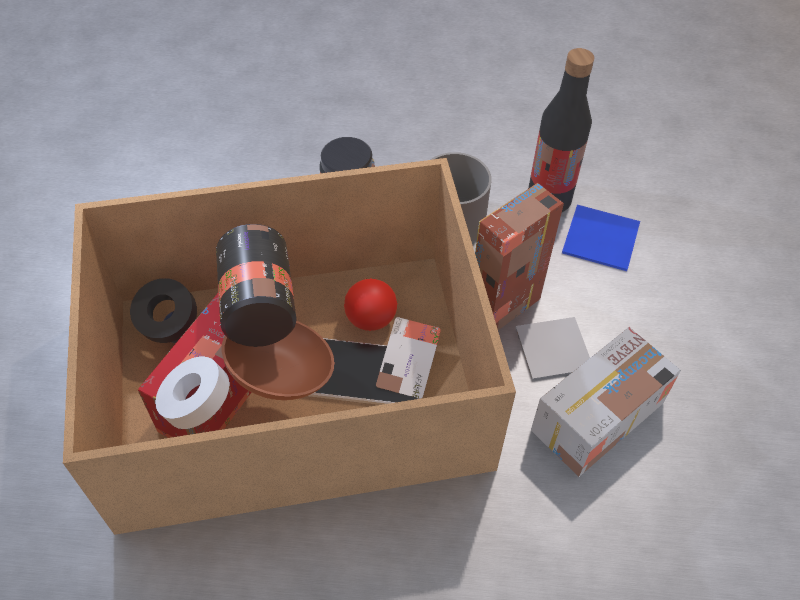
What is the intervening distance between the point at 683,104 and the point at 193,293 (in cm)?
75.0

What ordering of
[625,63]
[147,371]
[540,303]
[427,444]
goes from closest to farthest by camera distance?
1. [427,444]
2. [147,371]
3. [540,303]
4. [625,63]

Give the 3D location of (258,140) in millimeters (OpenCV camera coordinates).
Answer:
(-198, -223, 1206)

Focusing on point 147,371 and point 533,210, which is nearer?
point 533,210

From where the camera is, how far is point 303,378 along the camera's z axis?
0.889 metres

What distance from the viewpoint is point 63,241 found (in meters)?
1.097

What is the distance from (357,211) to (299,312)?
145 millimetres

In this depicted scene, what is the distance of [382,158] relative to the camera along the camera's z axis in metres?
1.188

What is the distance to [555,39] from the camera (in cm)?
134.2

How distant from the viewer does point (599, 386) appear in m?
0.897

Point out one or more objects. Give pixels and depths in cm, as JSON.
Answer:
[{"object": "tile", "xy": [601, 237], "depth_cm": 110.4}]

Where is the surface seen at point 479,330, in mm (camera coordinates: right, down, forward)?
(80, 31, 866)

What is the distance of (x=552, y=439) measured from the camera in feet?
3.010

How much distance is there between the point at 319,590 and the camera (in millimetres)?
845

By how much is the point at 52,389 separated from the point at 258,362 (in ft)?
0.860

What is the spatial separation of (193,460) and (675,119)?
0.846 meters

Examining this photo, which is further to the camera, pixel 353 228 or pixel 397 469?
pixel 353 228

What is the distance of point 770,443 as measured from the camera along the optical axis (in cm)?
94.2
